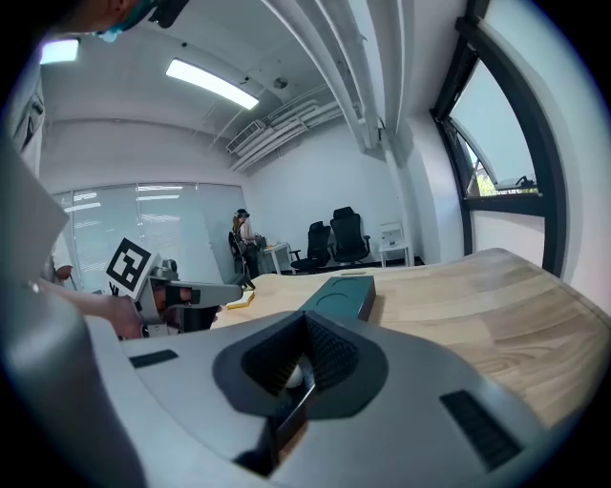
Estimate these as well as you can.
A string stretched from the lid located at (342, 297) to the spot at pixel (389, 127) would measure 7.3 feet.
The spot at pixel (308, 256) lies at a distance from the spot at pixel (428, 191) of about 7.0 feet.
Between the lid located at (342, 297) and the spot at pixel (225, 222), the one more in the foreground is the lid located at (342, 297).
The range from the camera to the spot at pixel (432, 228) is 3.9 feet.
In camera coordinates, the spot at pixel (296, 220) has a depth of 9.9 feet.
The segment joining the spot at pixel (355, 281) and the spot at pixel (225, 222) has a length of 10.2 feet.
